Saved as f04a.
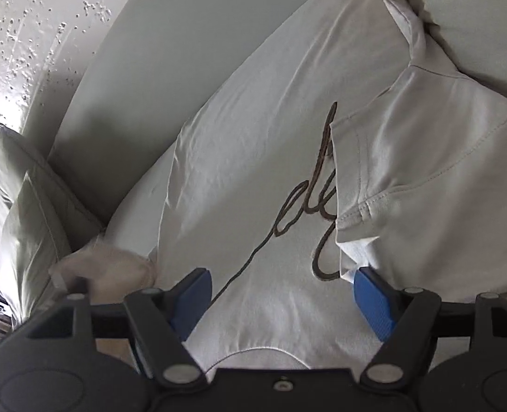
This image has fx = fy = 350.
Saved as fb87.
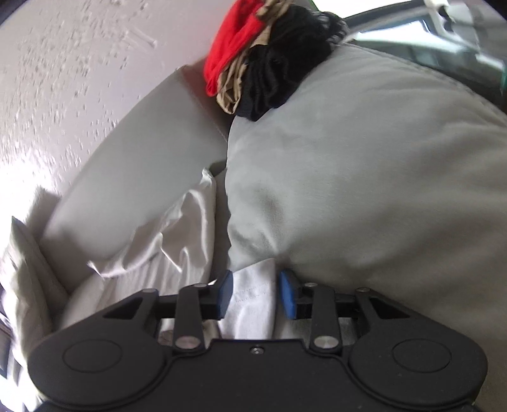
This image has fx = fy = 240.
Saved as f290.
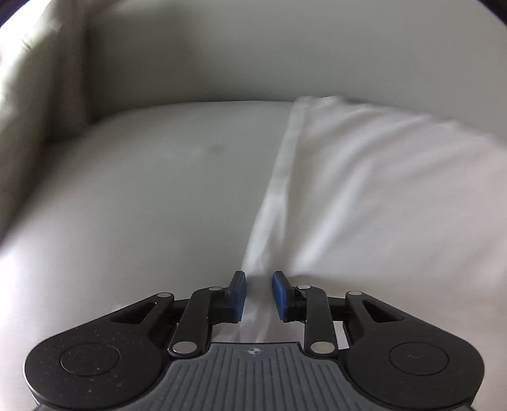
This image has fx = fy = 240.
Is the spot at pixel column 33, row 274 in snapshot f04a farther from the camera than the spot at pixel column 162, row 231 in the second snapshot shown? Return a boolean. true
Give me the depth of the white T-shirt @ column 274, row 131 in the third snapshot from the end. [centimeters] 34.1 cm
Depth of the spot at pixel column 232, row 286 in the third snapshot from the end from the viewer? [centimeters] 26.0 cm
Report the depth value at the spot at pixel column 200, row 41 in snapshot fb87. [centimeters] 44.9 cm
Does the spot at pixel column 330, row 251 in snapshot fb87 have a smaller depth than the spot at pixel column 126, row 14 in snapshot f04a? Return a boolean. true
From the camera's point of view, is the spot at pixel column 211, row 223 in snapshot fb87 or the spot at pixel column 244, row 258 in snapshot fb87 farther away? the spot at pixel column 211, row 223 in snapshot fb87
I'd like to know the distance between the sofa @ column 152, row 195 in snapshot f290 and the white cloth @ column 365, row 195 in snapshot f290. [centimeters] 21.3 cm
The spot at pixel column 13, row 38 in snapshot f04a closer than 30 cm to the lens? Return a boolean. false
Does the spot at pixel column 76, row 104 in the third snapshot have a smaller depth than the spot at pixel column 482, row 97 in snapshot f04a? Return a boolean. false
